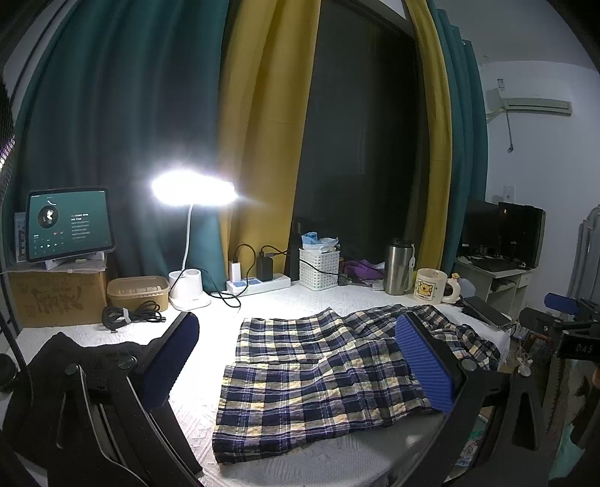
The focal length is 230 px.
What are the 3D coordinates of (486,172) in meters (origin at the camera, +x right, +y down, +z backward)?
(1.361, -0.548, -1.173)

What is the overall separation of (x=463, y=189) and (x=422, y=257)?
1.391 ft

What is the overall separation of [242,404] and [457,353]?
337mm

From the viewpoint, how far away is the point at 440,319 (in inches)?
17.42

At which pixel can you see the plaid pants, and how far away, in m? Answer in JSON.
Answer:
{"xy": [319, 378], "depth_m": 0.277}

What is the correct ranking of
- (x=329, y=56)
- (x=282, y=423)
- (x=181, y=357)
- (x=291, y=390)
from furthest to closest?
(x=329, y=56) > (x=291, y=390) > (x=282, y=423) > (x=181, y=357)

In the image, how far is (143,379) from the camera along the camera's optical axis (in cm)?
5.4

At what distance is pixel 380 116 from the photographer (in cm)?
85.8

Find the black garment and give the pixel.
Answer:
(86, 359)

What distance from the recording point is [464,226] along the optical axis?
1116 mm

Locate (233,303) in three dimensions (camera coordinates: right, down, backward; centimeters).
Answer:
(-16.7, 14.3, -57.1)

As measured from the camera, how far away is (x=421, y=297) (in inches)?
22.75

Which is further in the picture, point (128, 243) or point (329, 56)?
point (329, 56)

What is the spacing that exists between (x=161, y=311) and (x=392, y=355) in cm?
50.0

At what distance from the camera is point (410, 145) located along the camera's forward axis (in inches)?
35.76

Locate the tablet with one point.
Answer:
(69, 222)

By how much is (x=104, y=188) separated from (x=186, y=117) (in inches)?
10.82

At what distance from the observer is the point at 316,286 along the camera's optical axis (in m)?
0.68

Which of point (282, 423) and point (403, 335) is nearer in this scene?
point (403, 335)

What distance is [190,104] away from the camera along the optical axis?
1.342 ft
